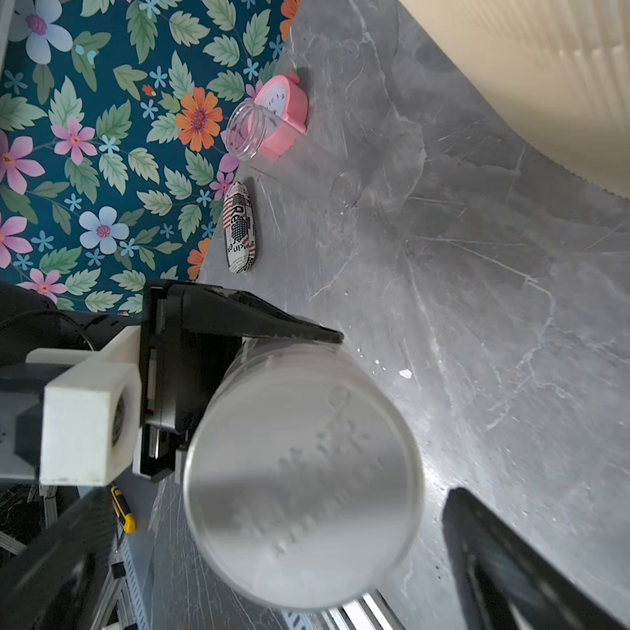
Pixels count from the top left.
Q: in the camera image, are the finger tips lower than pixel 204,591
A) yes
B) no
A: B
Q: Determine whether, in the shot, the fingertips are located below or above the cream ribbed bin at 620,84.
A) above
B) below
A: B
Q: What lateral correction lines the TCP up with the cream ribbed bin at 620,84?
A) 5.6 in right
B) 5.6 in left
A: A
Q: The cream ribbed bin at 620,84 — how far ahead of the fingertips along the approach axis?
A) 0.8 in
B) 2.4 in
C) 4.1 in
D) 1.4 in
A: C
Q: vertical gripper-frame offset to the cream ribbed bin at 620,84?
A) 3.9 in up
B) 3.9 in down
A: A
